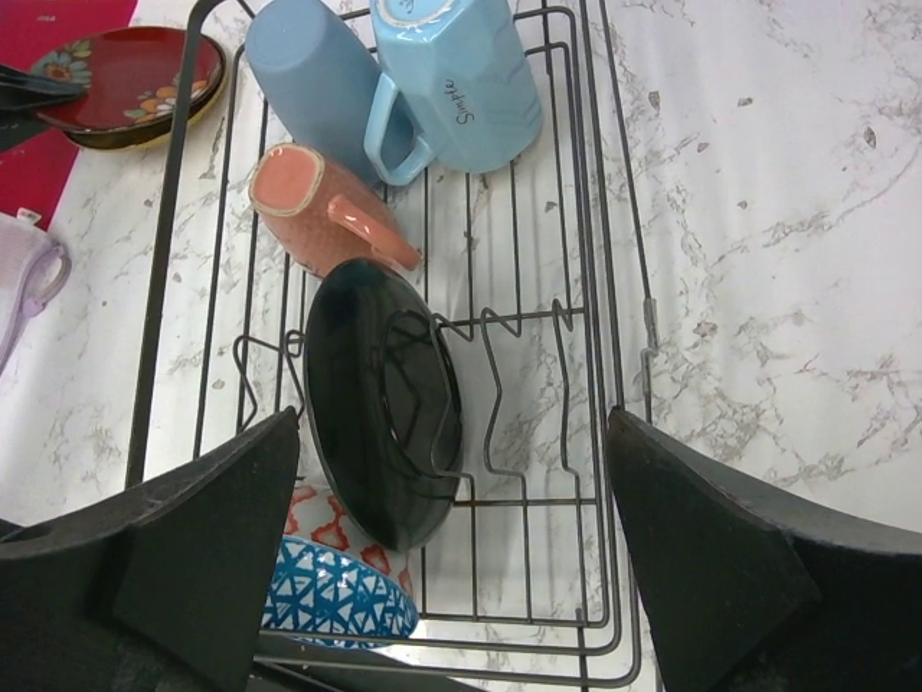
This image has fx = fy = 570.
- Direction to move the black shallow dish at [382, 385] so it's aligned with the gripper (right/left, image frame)?
- Right
- How do I get the black shallow dish at [382, 385] to the location of the blue mug at [450, 54]? Answer in camera directions: left/right, up/down, forward/back. Report lengths in cm.
- Right by 3.0cm, then up by 16.5cm, then forward by 3.0cm
- Looking at the picture, would you say the rack at [526, 604] is left or right of the black shallow dish at [382, 385]?
- Right
- Please state whether the black shallow dish at [382, 385] is down or up from the rack at [526, 604] in the image frame.
- Up
